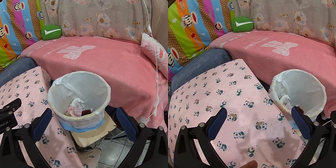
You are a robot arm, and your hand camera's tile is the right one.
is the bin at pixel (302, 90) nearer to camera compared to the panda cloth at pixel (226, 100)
No
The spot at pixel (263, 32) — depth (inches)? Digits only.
32.5
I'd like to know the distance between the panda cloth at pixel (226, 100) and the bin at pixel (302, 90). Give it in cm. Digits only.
39.8
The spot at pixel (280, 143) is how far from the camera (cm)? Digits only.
16.6
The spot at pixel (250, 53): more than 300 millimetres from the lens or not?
Yes
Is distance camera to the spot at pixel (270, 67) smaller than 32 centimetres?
No
